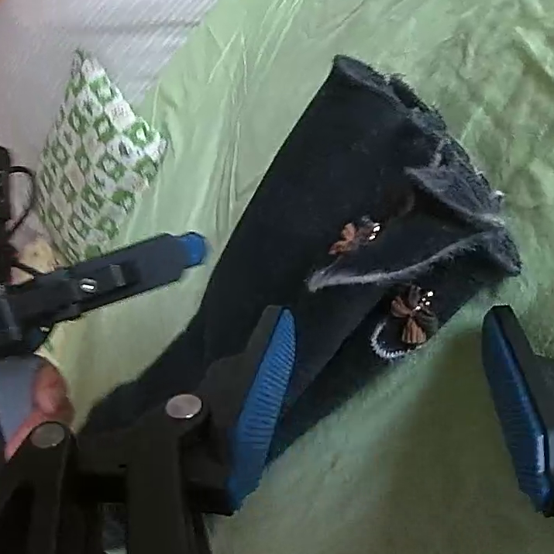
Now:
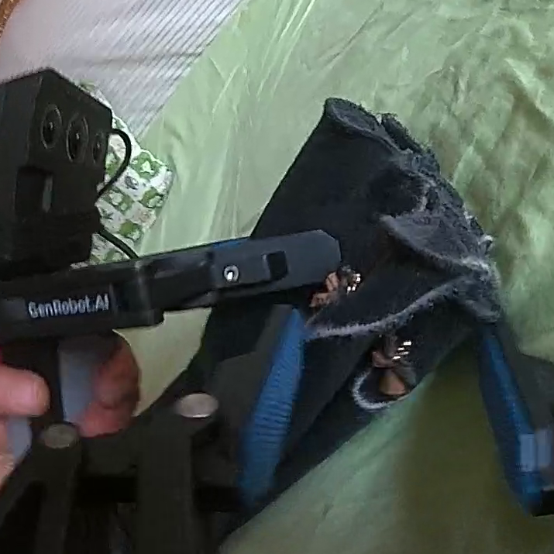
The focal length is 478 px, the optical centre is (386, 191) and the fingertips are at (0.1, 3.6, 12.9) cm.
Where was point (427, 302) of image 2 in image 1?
[447, 255]
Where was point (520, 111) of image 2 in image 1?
[529, 75]
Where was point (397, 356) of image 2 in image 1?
[420, 305]
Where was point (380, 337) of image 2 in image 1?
[401, 286]
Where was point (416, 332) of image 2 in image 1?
[437, 283]
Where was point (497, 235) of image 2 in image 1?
[508, 191]
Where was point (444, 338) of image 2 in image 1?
[459, 284]
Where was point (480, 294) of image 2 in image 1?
[499, 248]
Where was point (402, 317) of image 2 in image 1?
[423, 267]
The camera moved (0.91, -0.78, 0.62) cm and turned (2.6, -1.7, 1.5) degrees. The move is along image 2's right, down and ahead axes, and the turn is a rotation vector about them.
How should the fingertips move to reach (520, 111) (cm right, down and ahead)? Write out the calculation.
Match in image 1: (529, 75)
Lens distortion: too large to triangulate
Depth ~ 14.4 cm
Right of the camera ~ 4.2 cm
Down from the camera ~ -2.5 cm
From the fingertips = (right, down, depth) - fingertips = (4.2, -2.5, 14.4) - (0.1, 3.6, 12.9) = (4.1, -6.1, 1.5) cm
Is that point where the fingertips would close? no
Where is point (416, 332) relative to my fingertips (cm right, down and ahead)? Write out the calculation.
Match in image 1: (437, 283)
Lens distortion: too large to triangulate
Depth ~ 12.2 cm
Right of the camera = (x - centre x) * depth / focal length = (416 - 386) * 12.2 / 478 = 0.8 cm
Down from the camera = (y - centre y) * depth / focal length = (332 - 191) * 12.2 / 478 = 3.6 cm
From the fingertips = (right, down, depth) - fingertips = (0.8, 3.6, 12.2) - (0.1, 3.6, 12.9) = (0.7, 0.0, -0.7) cm
Is that point where the fingertips would close? yes
